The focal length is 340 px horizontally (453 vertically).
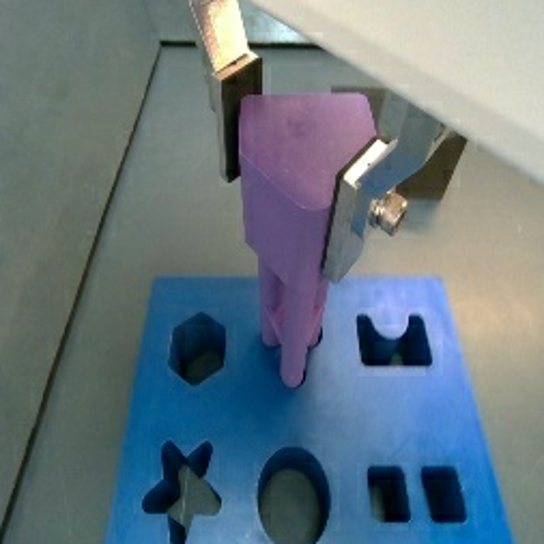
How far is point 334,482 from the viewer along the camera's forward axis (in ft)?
0.65

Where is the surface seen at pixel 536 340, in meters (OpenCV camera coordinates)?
(0.229, 0.045, 0.294)

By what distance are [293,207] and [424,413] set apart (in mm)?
150

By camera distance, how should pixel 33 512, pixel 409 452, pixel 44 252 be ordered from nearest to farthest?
1. pixel 409 452
2. pixel 33 512
3. pixel 44 252

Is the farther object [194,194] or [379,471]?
[194,194]

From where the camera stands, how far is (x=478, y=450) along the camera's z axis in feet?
0.68

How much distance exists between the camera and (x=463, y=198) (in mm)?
369

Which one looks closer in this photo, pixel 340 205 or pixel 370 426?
pixel 340 205

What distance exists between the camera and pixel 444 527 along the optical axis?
18.8cm

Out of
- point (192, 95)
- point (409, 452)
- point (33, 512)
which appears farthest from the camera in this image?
point (192, 95)

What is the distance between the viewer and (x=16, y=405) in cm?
25.0

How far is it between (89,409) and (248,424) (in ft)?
0.47

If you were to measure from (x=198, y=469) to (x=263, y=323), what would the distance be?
8.8 centimetres

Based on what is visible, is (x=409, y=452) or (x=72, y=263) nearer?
(x=409, y=452)

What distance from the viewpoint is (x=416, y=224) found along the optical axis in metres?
0.35

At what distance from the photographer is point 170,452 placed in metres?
0.22

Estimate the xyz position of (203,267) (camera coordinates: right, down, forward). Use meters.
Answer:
(-0.067, -0.003, 0.329)

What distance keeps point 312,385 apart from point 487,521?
111mm

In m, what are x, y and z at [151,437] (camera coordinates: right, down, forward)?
(-0.076, 0.079, 0.209)

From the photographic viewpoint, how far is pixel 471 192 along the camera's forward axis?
0.37 meters

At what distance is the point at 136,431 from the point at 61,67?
301mm

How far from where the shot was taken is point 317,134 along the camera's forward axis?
143mm

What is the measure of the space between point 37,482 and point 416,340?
29.5 cm
